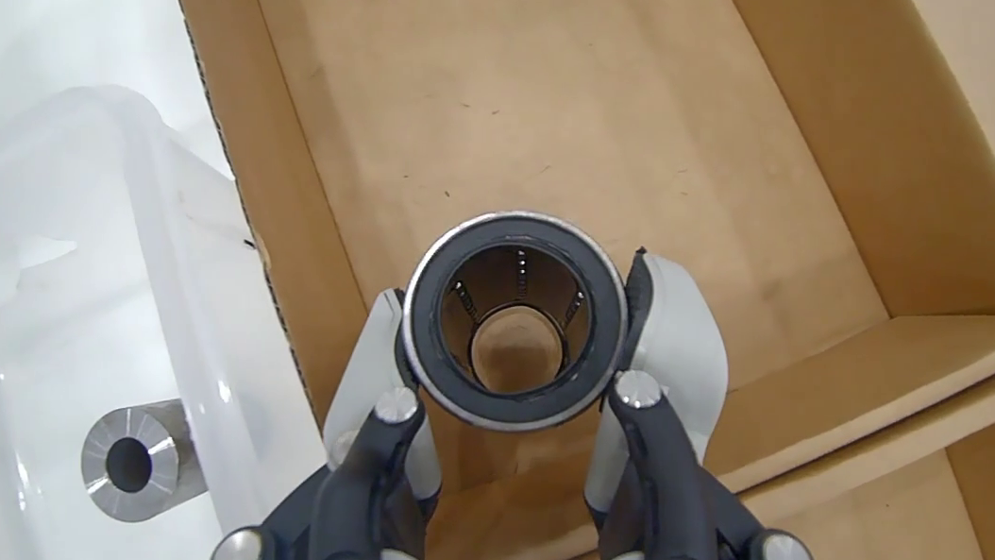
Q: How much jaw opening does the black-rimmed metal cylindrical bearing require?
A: 5.3 cm
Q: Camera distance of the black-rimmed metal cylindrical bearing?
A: 18.5 cm
